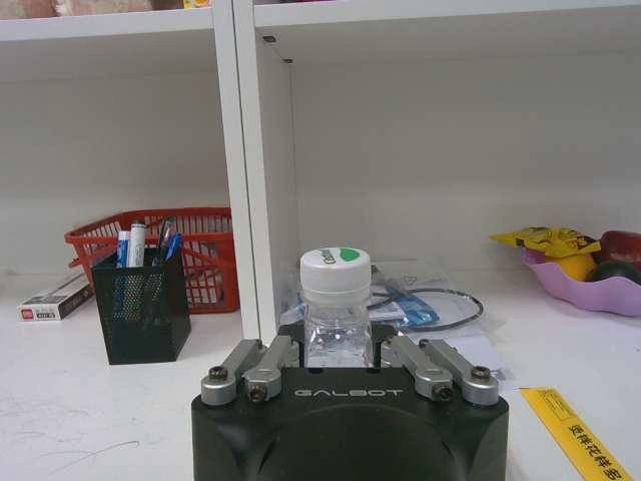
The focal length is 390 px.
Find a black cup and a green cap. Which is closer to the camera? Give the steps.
Black cup: at (139, 308), depth ≈ 40.3 cm
Green cap: at (336, 270), depth ≈ 17.7 cm
Comparison: 17.7 < 40.3
Answer: green cap
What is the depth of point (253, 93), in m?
0.37
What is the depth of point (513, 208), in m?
0.62
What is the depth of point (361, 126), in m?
0.60
